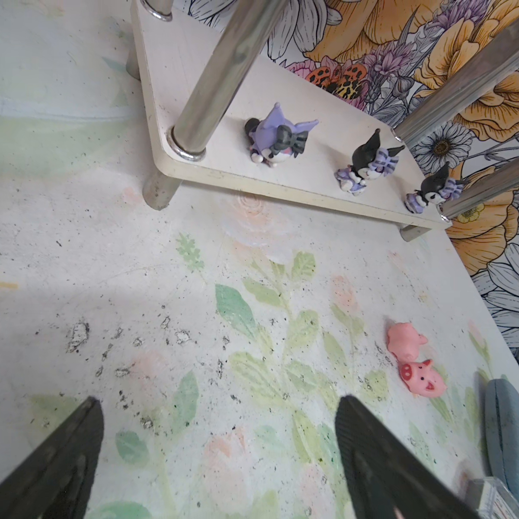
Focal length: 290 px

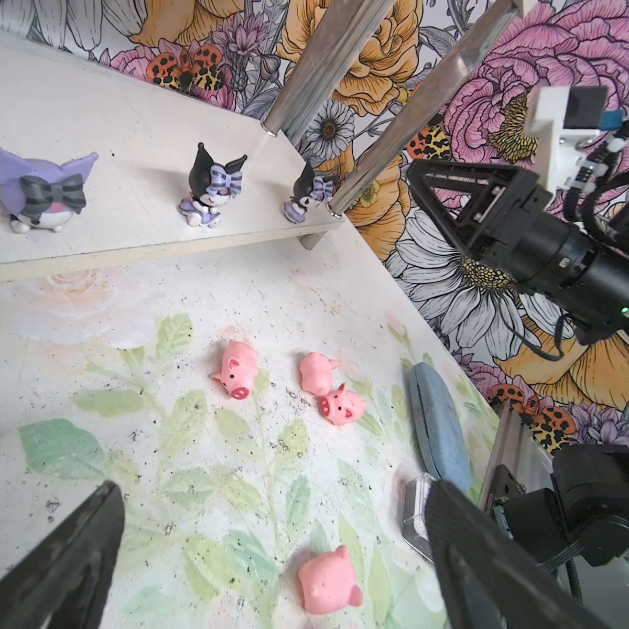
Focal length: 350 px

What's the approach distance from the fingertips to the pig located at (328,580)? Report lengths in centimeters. 7.0
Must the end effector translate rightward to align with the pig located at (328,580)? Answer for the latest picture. Yes
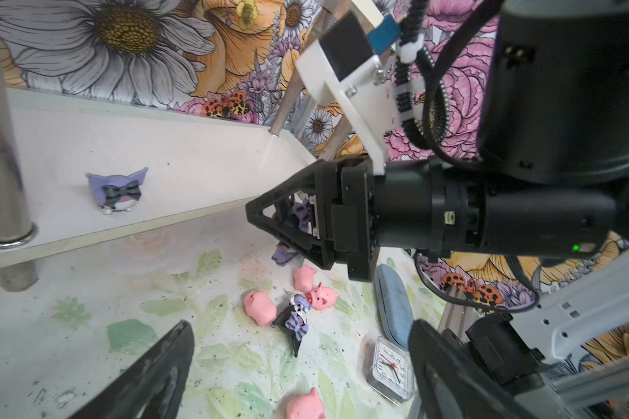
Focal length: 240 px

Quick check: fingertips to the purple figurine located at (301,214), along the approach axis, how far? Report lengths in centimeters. 10.4
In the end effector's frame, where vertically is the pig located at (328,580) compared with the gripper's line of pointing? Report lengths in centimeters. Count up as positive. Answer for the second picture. -17.1
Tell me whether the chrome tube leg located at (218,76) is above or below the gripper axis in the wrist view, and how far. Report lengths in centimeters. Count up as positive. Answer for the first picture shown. +9.6
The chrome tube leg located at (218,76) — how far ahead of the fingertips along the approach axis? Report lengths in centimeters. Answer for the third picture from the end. 12.9
